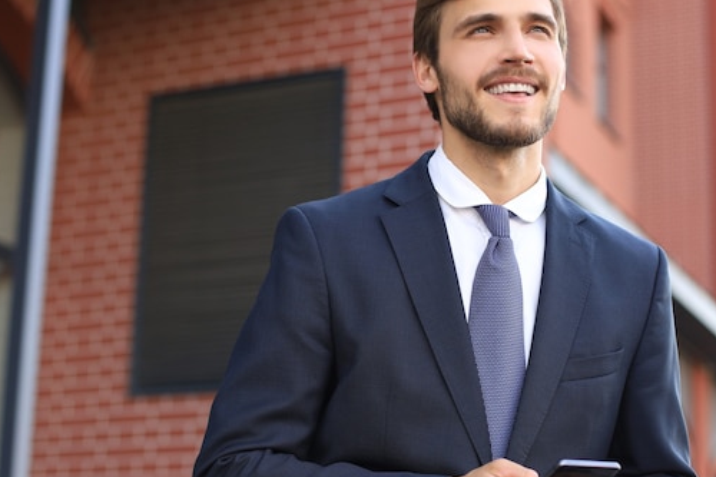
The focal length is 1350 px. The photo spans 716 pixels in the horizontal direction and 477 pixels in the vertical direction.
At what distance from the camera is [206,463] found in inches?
86.2

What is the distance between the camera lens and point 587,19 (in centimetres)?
1753

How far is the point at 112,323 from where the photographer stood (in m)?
8.35

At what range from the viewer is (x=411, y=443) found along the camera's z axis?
2.16 metres

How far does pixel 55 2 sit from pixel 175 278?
1.98 metres

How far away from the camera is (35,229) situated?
6.74 m

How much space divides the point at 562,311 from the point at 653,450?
0.97ft

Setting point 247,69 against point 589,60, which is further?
point 589,60

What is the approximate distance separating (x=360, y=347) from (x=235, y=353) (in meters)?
0.22

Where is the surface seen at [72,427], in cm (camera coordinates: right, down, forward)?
(-175, 116, 830)

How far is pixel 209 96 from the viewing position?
27.8 feet

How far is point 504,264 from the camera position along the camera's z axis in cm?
230

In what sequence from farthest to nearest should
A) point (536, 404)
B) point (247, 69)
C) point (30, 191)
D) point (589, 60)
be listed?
point (589, 60), point (247, 69), point (30, 191), point (536, 404)

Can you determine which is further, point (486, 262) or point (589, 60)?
point (589, 60)

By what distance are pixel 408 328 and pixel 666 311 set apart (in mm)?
509

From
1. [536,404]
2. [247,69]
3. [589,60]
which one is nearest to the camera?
[536,404]

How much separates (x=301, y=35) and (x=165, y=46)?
3.33 ft

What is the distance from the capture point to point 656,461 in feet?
7.57

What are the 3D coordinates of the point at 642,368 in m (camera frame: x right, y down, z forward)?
(0.49, 0.23, 2.33)

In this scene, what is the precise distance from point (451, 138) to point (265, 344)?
0.51 m

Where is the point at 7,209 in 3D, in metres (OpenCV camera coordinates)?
(-2.26, -0.18, 8.77)

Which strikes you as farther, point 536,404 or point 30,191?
point 30,191

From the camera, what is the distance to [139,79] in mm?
8706
